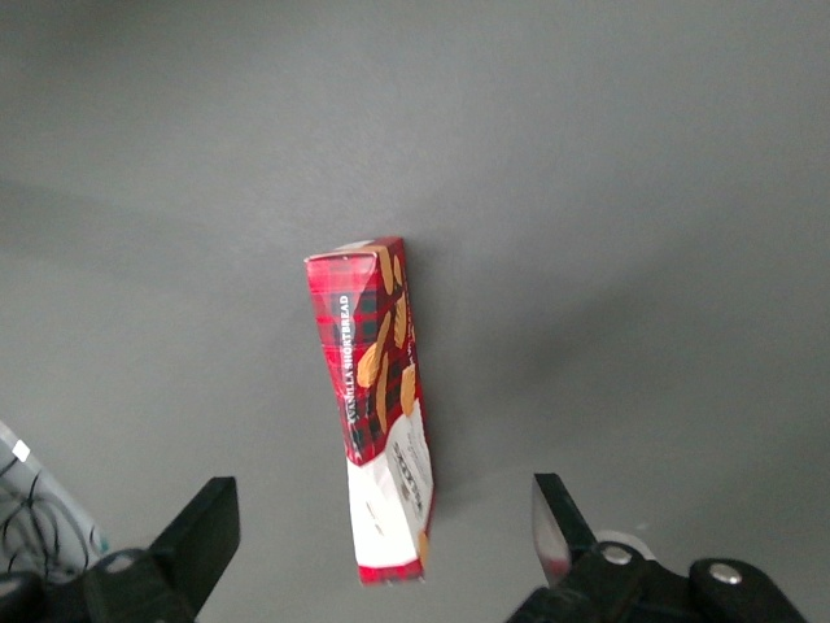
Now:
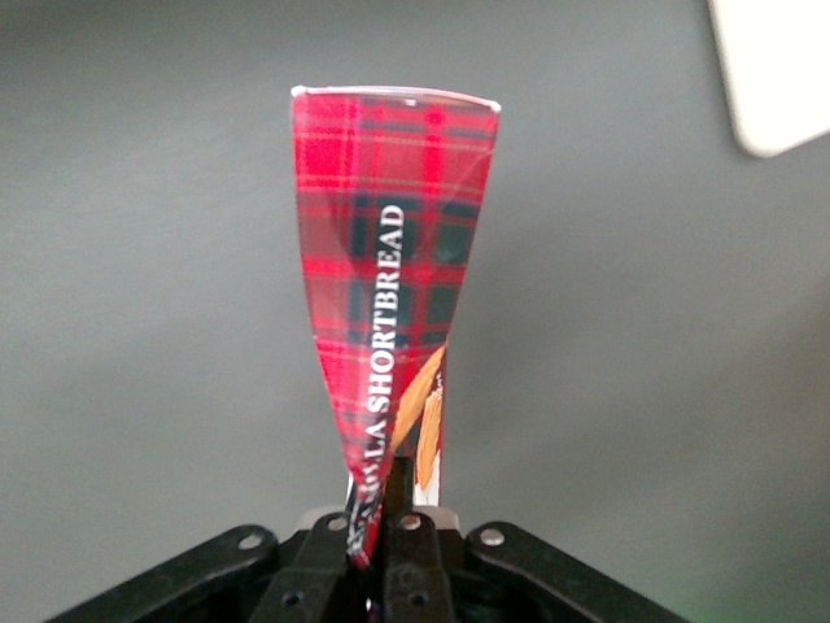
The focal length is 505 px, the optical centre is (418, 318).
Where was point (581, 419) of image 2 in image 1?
out of view
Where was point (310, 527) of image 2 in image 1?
on the gripper
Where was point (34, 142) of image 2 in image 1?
[253, 22]
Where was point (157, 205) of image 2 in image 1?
[383, 54]
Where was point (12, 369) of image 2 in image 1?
[274, 282]
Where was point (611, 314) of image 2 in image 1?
out of view
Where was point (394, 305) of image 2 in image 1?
moved
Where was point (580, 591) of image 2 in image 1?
on the gripper
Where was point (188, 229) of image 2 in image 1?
[421, 72]
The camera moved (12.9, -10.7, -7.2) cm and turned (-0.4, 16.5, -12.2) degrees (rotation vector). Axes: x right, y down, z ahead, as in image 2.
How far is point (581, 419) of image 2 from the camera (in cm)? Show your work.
Match in image 1: out of view, so can't triangulate
Estimated depth ≈ 50.5 cm
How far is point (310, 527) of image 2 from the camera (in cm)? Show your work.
Match in image 1: it moves with the camera, so can't triangulate
Estimated depth ≈ 12.2 cm
